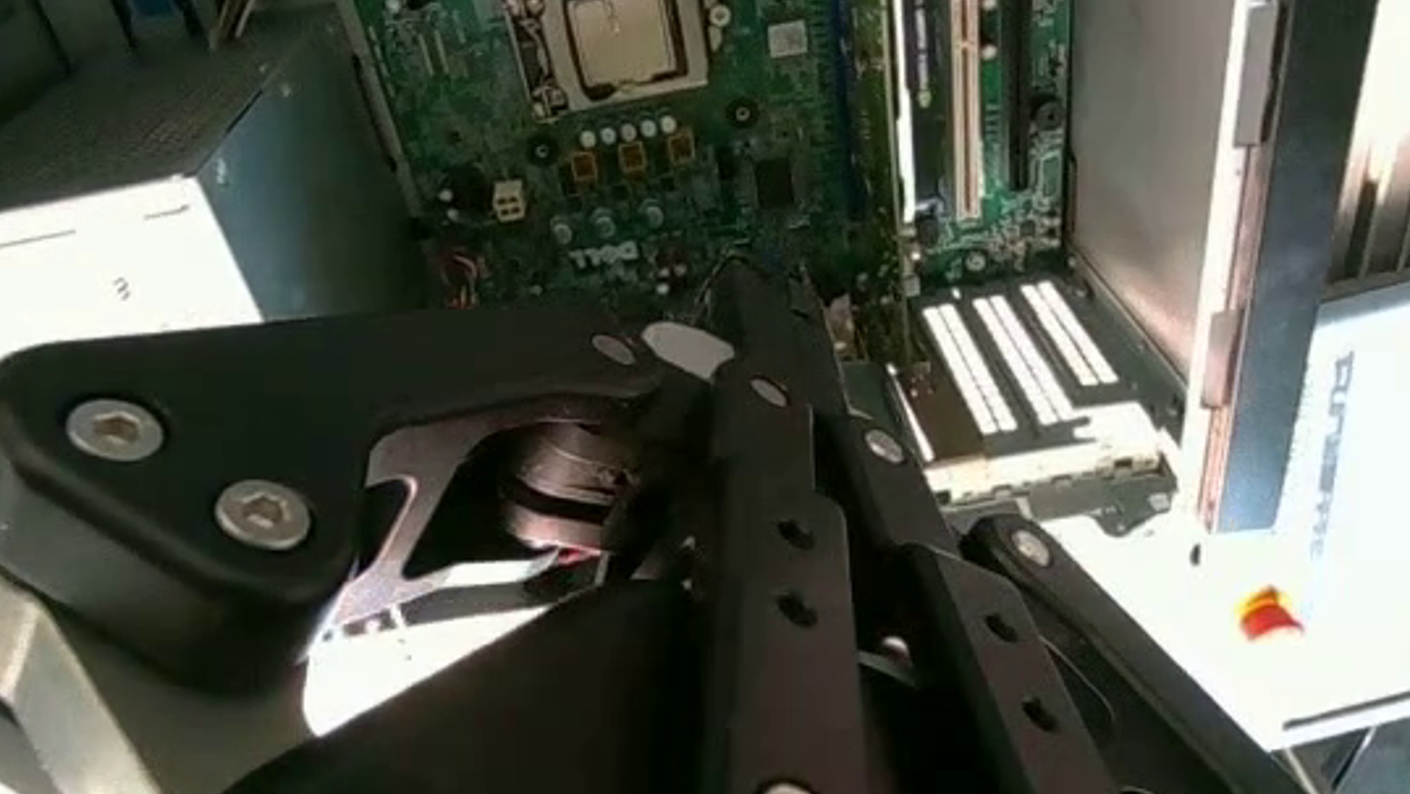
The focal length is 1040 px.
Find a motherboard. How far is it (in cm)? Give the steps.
Pixel: (693, 14)
Opposite edges: (365, 61), (1067, 61)
Size in pixels = 1067 - 365 = 702 px
Physical size ~ 25.1 cm
Distance from the camera = focal length * physical size / size in pixels = 1040 * 25.1 / 702 = 37.2 cm
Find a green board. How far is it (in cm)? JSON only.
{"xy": [756, 163], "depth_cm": 39.1}
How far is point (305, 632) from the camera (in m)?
0.072
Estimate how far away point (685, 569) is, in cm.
9.6
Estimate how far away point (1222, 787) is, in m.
0.092
